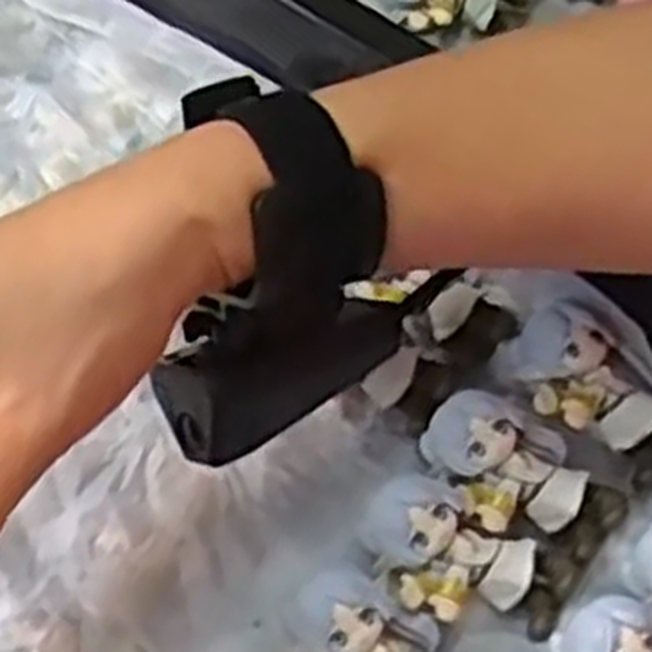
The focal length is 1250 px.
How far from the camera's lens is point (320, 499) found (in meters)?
0.390

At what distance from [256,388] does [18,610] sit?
106 millimetres

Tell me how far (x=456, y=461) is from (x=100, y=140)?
17.4 centimetres

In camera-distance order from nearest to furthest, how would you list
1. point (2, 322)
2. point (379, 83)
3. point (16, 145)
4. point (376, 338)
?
1. point (2, 322)
2. point (379, 83)
3. point (376, 338)
4. point (16, 145)

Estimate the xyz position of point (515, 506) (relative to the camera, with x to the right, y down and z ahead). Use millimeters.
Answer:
(55, 52, 371)

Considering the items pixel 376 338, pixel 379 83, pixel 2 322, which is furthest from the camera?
pixel 376 338

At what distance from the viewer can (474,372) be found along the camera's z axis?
0.409m

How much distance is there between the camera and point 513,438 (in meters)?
0.376

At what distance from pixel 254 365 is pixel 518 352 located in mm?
108

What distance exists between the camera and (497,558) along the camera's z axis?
0.366 m

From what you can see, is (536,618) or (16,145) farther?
(16,145)

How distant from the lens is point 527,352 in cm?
40.0

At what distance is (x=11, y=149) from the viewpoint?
0.442 metres

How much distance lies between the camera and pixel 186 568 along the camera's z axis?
379 mm

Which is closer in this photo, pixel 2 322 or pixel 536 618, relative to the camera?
pixel 2 322

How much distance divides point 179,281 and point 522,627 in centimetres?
15.9

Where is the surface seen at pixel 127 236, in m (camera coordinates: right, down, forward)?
(-0.046, -0.021, 0.283)

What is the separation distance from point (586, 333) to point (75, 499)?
0.166 m

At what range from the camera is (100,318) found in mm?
277

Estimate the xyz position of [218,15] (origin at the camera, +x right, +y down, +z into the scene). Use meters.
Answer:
(-0.039, -0.113, 0.446)

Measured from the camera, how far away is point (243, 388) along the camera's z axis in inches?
12.93

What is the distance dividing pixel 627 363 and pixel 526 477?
56 mm
